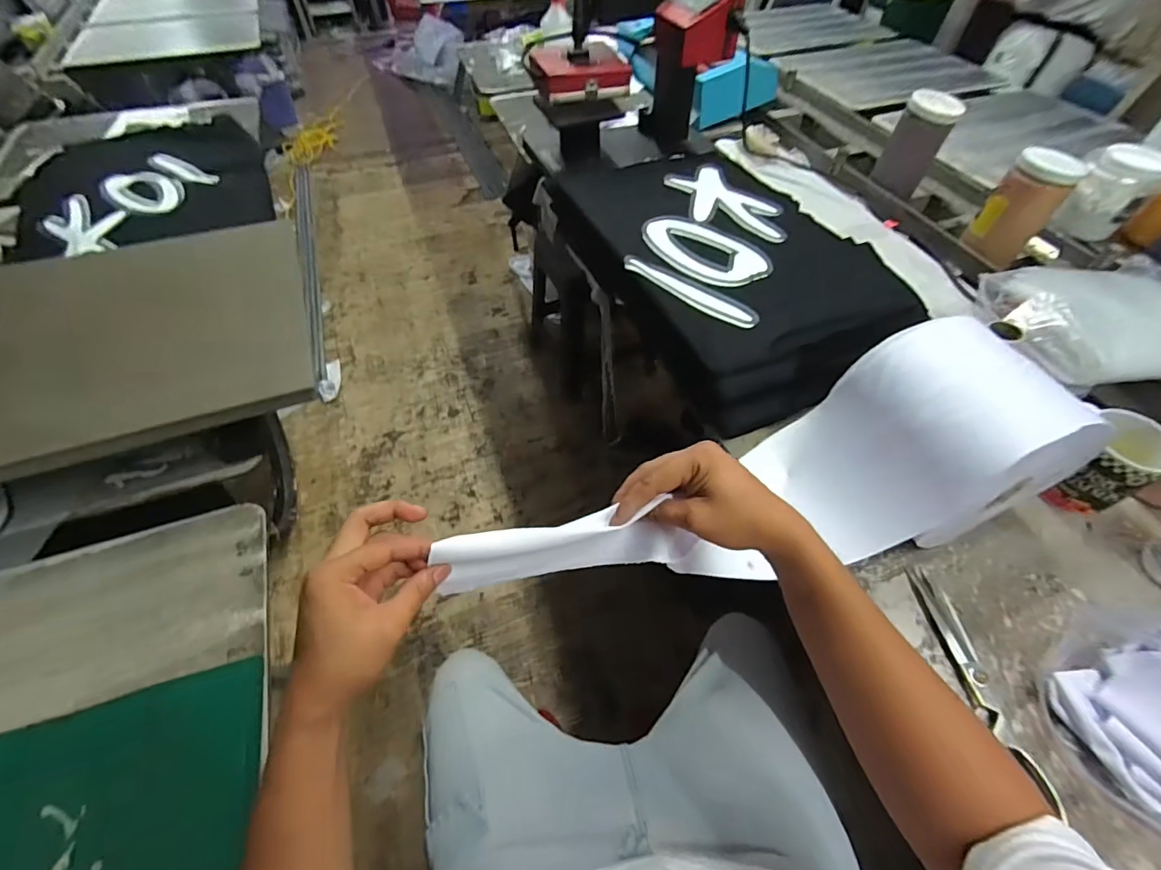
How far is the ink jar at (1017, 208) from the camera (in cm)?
83.7
